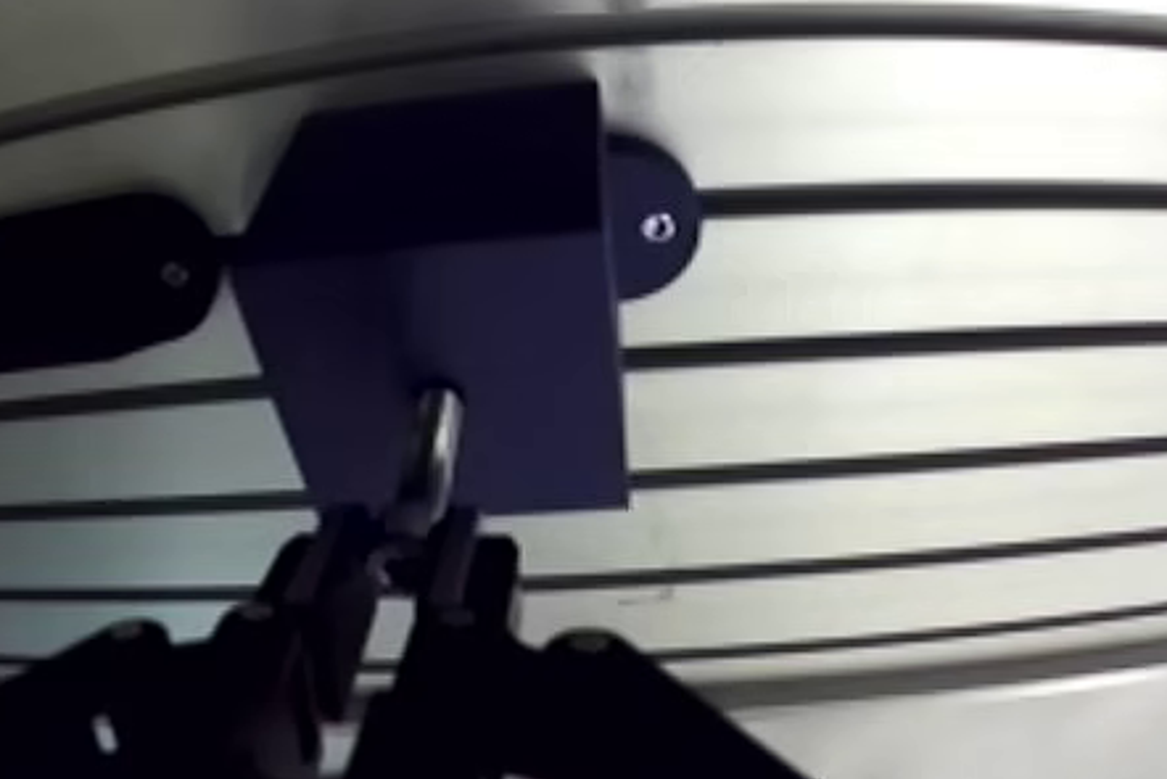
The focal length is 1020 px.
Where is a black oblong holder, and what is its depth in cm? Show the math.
Position in the image: (463, 223)
Edges: (238, 297), (619, 297)
Apparent size = 619 - 238 = 381 px
Actual size: about 7.5 cm
Depth = focal length * actual size / apparent size = 1020 * 7.5 / 381 = 20.1 cm
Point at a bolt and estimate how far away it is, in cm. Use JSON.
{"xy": [656, 225], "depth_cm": 24.8}
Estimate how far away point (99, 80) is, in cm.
22.6
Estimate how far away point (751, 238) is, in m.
0.26
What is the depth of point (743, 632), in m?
0.38
